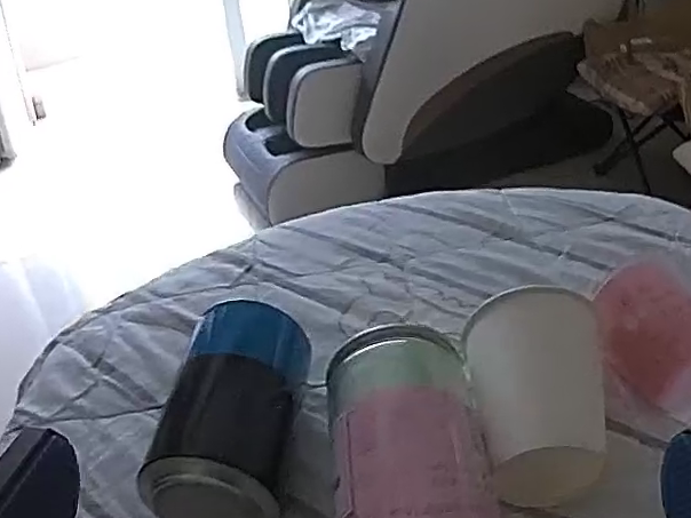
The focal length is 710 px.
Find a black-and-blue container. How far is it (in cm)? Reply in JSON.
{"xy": [212, 468], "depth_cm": 26.8}
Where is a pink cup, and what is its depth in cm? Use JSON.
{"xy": [669, 350], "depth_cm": 32.5}
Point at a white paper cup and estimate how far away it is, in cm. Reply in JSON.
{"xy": [530, 344], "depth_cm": 31.0}
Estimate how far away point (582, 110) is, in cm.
201.8
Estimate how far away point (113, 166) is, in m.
2.398
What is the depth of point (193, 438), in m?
0.276
